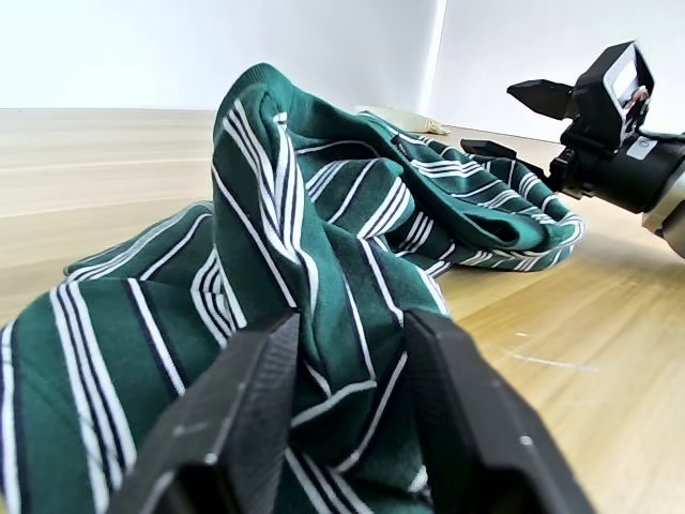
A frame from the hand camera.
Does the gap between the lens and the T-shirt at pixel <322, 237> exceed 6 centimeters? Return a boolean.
true

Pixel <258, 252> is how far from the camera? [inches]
3.7 inches

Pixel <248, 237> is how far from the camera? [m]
0.097 meters

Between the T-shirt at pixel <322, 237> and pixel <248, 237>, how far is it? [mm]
22 millimeters

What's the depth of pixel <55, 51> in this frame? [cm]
45.0 centimeters

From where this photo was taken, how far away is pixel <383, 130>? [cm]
16.5 centimeters

